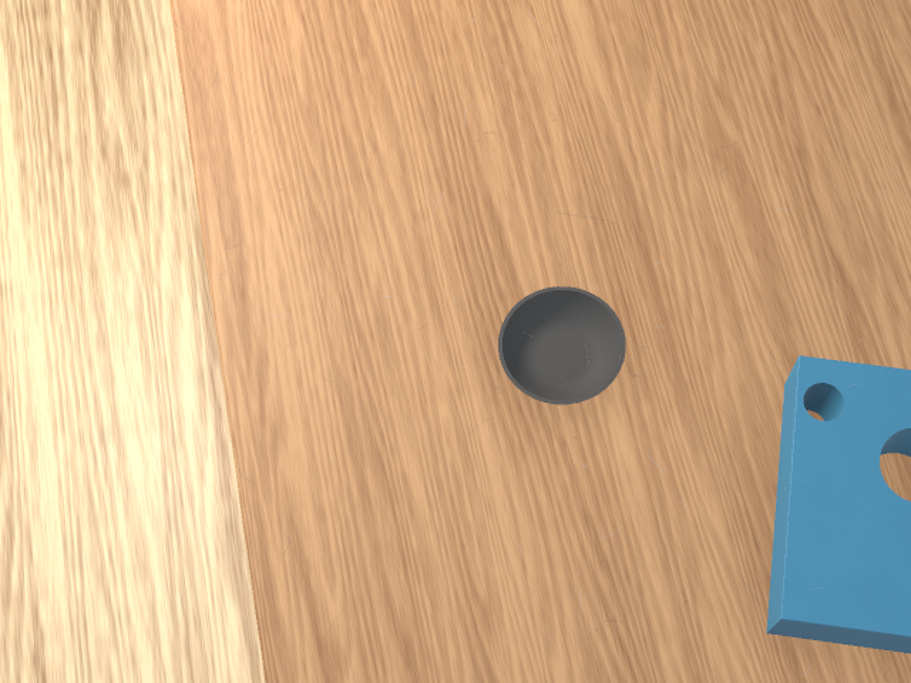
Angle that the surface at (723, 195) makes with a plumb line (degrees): 90
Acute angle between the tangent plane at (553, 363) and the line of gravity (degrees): 90
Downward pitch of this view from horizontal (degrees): 67
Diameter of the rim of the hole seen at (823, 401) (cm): 2.8
